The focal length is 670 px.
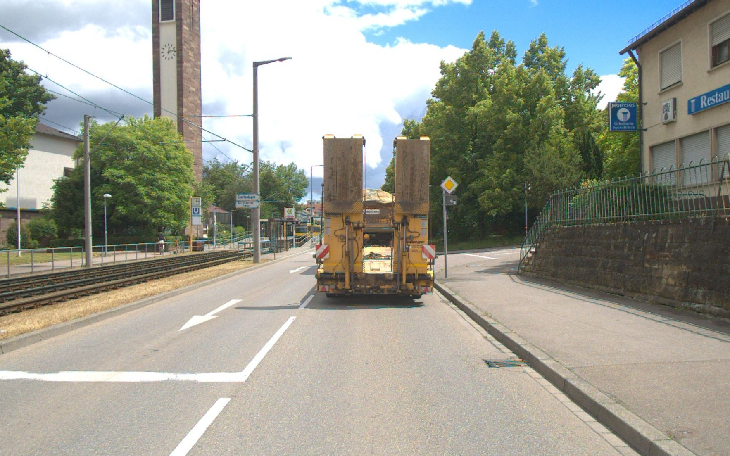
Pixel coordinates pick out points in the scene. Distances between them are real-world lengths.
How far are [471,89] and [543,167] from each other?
3017cm

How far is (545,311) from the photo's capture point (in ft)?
38.4

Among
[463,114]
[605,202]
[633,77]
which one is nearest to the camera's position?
[605,202]

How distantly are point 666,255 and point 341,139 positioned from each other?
21.5 feet

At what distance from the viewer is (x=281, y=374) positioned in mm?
7339

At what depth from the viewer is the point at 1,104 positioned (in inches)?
1142

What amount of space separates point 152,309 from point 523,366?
27.2ft

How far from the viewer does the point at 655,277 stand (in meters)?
12.4

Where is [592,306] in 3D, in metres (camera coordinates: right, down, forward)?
(4.11, 1.36, 12.04)

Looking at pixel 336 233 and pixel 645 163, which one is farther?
pixel 645 163

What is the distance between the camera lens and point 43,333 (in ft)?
30.9

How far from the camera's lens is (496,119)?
146 feet

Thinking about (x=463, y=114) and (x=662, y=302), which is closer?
(x=662, y=302)

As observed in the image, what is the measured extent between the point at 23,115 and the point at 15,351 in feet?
88.1

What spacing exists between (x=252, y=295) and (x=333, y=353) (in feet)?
27.0

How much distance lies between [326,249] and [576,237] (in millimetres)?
6871

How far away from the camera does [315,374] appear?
7335 mm

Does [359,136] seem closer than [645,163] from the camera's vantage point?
Yes

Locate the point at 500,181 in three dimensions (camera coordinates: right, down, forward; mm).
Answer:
(8721, -2834, 42826)

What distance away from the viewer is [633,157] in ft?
84.0

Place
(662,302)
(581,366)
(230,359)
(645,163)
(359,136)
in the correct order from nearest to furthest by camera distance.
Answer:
(581,366), (230,359), (662,302), (359,136), (645,163)

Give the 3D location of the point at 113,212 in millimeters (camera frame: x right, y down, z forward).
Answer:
(-21532, -1264, 57299)

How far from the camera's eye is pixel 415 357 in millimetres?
8303
